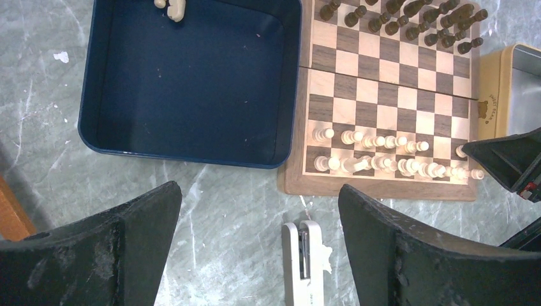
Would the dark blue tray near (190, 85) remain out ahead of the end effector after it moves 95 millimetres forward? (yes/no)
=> yes
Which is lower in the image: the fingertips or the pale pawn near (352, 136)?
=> the fingertips
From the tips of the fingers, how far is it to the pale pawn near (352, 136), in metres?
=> approximately 0.187 metres
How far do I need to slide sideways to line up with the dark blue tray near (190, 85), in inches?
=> 3.2 inches left
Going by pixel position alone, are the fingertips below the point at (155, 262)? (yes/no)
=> no
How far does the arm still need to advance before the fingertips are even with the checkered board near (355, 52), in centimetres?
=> approximately 22.7 centimetres
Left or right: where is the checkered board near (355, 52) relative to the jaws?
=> right
